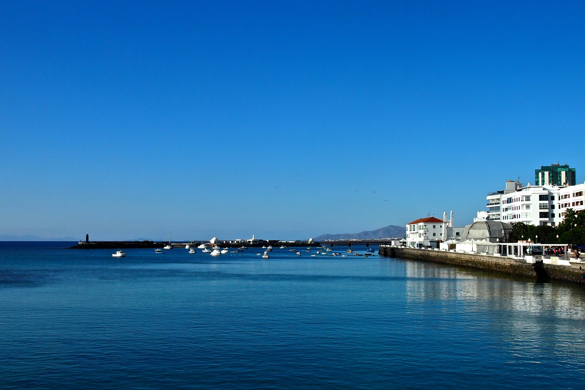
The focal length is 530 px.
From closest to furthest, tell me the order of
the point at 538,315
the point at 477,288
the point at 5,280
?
the point at 538,315, the point at 477,288, the point at 5,280

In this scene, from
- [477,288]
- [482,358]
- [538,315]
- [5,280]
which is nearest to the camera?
[482,358]

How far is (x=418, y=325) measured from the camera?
3523cm

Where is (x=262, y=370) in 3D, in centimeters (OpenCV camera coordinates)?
(-134, 784, 2382)

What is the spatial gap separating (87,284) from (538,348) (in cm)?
5654

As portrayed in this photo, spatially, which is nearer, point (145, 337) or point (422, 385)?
point (422, 385)

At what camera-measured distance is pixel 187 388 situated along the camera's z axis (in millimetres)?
21383

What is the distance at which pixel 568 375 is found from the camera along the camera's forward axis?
22.9 meters

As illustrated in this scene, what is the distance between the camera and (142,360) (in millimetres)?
25976

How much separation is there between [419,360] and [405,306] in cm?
1975

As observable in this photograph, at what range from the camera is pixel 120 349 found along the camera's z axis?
28.3 meters

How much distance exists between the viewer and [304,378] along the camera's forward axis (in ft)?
74.3

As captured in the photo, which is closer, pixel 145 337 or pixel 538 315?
pixel 145 337

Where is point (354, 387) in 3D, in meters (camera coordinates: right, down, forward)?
(2.50, 7.71, 21.23)

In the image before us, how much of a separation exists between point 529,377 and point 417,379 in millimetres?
4907

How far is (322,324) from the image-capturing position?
3545 centimetres

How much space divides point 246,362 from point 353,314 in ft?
53.7

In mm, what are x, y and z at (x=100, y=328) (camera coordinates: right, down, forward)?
(-12383, 8603, 34817)

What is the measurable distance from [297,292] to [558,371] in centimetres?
3543

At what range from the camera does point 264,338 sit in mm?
30959

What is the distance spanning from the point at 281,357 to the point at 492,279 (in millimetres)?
55759

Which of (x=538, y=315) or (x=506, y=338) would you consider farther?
(x=538, y=315)

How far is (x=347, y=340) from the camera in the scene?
30044 millimetres
